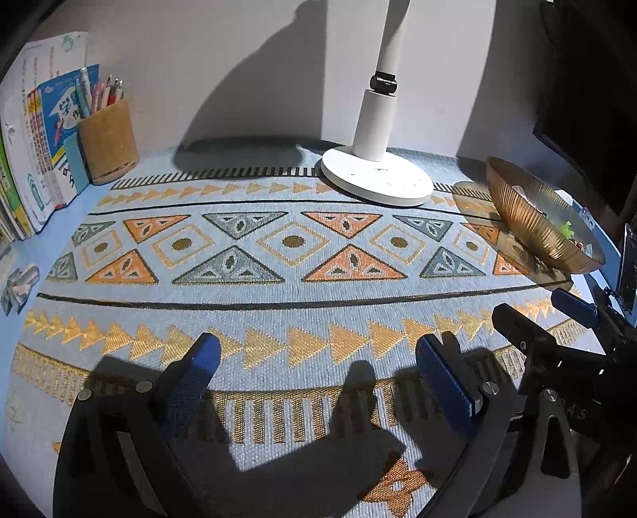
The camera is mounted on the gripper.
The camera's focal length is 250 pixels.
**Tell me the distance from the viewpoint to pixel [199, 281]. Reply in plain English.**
The depth is 16.6 centimetres.

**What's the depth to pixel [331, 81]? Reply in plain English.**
Depth: 29.0 centimetres.

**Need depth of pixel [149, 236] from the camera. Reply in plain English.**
Somewhere near 19.2 centimetres.

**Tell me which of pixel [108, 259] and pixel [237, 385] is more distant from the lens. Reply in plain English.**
Looks like pixel [108, 259].

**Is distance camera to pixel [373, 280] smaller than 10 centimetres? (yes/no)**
No

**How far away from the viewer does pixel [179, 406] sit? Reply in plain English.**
Estimated at 6.6 centimetres.

